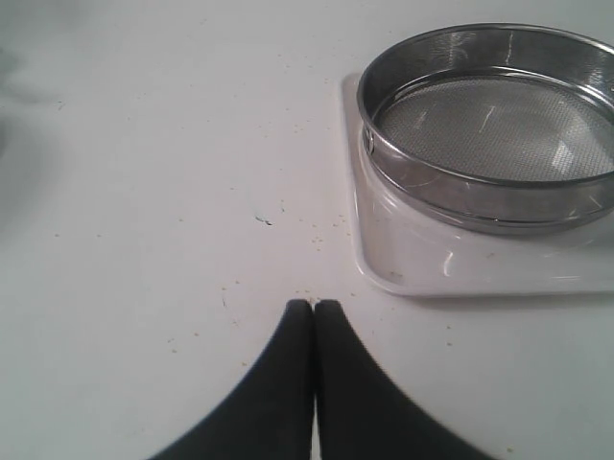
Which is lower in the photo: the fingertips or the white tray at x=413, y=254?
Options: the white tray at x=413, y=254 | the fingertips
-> the fingertips
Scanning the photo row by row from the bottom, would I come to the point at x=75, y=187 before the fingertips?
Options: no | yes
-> no
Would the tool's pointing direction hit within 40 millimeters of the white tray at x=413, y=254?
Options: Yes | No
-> No
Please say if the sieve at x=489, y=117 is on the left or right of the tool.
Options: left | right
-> right
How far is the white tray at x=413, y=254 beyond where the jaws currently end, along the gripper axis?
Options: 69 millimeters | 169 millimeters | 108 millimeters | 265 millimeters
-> 169 millimeters
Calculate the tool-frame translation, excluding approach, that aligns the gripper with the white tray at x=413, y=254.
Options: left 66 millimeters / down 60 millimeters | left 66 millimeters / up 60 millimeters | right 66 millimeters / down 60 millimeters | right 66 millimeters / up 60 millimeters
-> right 66 millimeters / down 60 millimeters
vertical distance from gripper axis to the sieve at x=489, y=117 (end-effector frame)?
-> Up 5 millimeters
